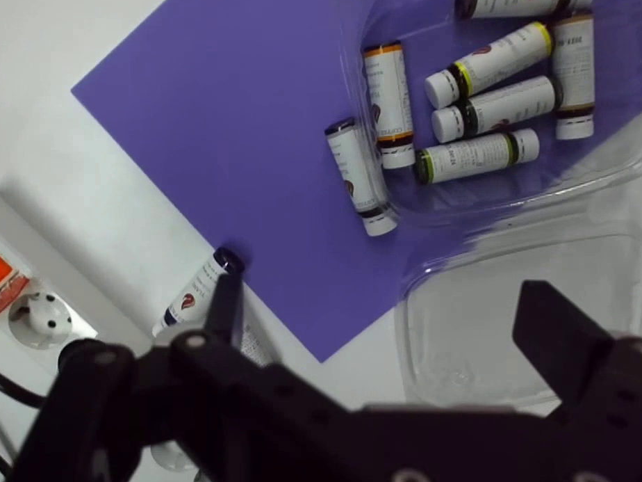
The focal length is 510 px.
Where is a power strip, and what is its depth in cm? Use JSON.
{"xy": [32, 296], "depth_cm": 33.8}
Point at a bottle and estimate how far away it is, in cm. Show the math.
Position in the image: (526, 100)
Endpoints: (434, 129), (560, 90)
Span in the image = √((560 - 434)² + (129 - 90)²) = 132 px
Real span ≈ 8.3 cm
Depth = focal length · real span / span in the image = 510 · 8.3 / 132 = 32.1 cm
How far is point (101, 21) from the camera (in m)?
0.323
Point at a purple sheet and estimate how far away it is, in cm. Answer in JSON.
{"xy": [215, 93], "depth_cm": 33.6}
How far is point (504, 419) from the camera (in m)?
0.094
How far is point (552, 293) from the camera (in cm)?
14.4
